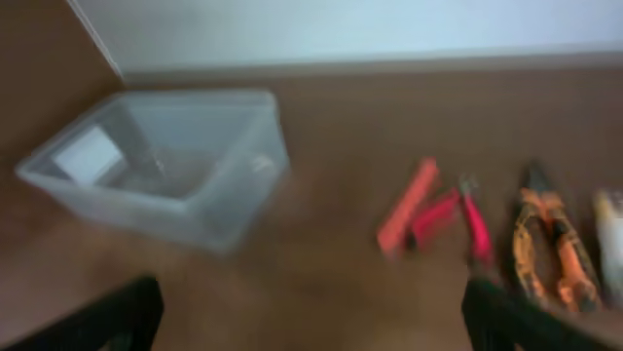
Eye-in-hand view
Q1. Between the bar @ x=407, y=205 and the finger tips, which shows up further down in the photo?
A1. the finger tips

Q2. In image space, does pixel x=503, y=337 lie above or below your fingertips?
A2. below

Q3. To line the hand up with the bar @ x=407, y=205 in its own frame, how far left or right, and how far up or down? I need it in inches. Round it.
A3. right 4 and down 4

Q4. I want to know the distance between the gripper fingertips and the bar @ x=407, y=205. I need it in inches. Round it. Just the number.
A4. 10

